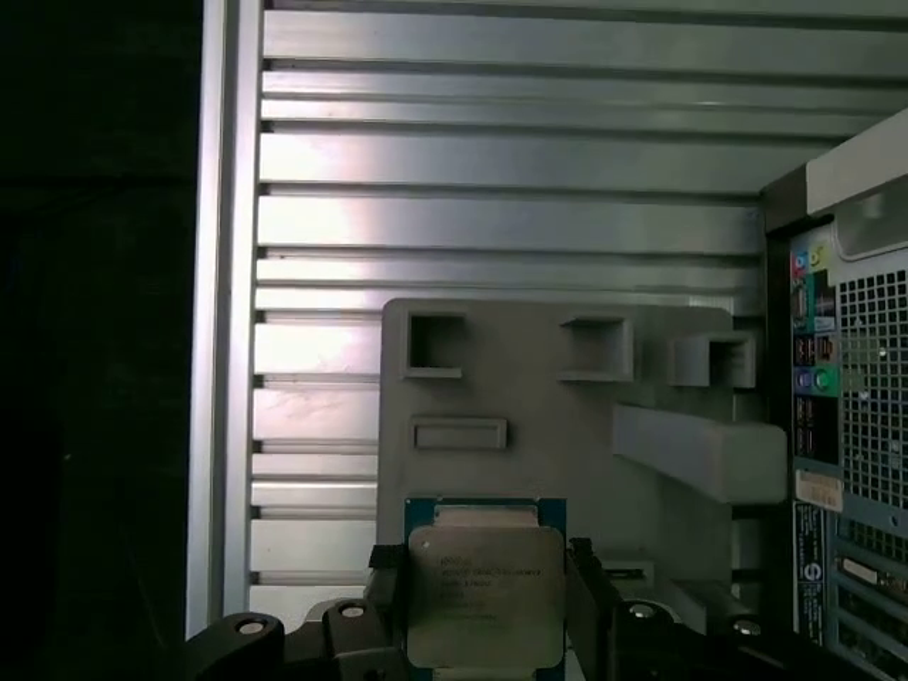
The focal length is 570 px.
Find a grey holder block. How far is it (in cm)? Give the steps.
Position in the image: (732, 461)
Endpoints: (695, 489), (704, 418)
Apparent size = sqrt((704 - 695)^2 + (489 - 418)^2) = 72 px
Physical size ≈ 2.8 cm
Depth = focal length * physical size / apparent size = 570 * 2.8 / 72 = 22.2 cm
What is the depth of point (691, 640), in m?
0.105
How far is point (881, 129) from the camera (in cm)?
25.3
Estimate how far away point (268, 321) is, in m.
0.350
